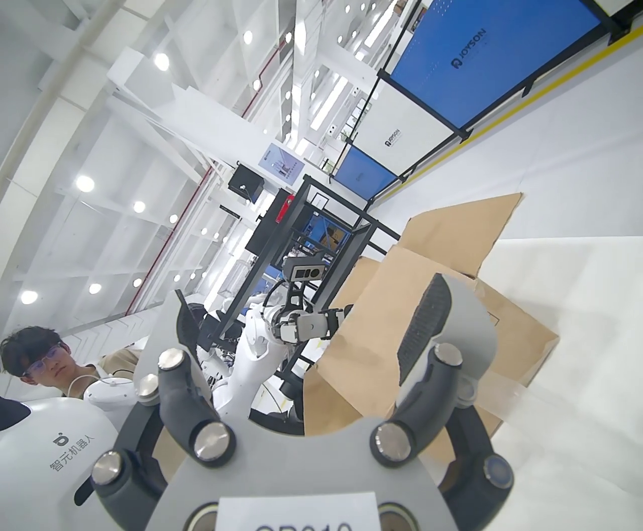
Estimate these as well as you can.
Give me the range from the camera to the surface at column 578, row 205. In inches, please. 40.5 in
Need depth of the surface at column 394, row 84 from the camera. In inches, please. 94.5 in
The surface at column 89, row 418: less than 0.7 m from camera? yep
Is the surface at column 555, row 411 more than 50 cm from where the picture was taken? nope
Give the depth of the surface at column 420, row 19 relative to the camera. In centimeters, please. 174.9 cm
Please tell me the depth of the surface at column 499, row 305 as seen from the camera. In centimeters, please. 29.6 cm
